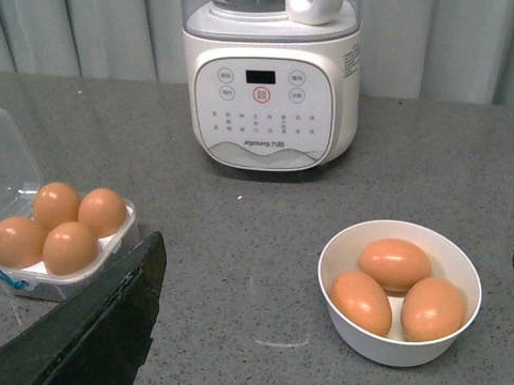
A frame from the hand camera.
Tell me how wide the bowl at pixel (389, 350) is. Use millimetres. 120 millimetres
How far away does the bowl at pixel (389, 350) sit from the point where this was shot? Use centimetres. 29 centimetres
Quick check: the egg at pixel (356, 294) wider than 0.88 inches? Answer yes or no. yes
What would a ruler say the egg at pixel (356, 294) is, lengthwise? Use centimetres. 5 centimetres
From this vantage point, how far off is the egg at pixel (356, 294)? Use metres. 0.31 metres
